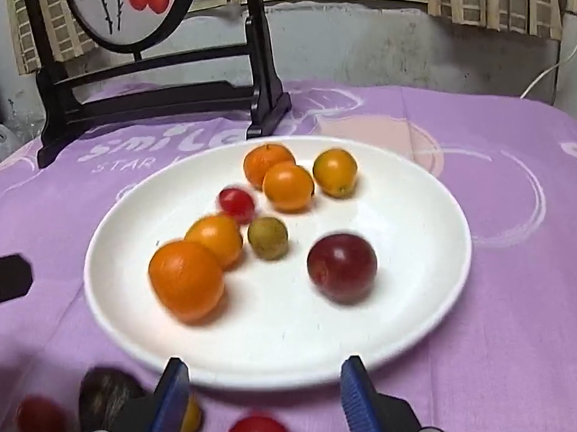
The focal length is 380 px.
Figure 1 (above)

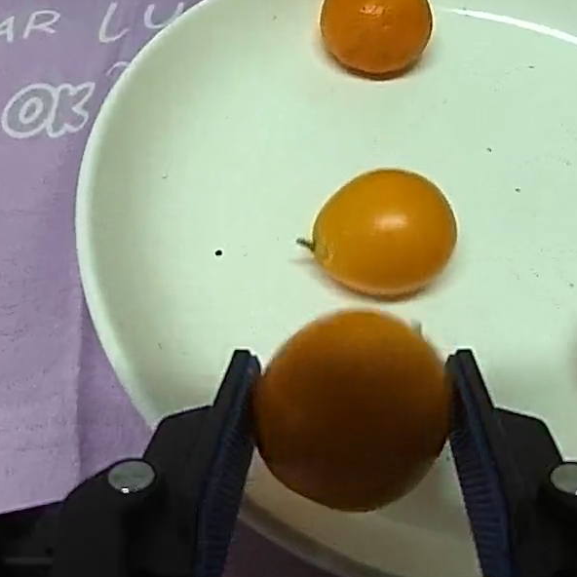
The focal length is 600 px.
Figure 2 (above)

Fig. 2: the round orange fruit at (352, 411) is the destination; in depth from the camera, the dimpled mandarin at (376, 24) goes closer
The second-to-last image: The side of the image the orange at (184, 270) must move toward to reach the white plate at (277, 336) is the right.
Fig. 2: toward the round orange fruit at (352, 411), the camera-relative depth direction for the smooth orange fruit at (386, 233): closer
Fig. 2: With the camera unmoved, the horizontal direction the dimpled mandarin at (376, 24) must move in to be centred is left.
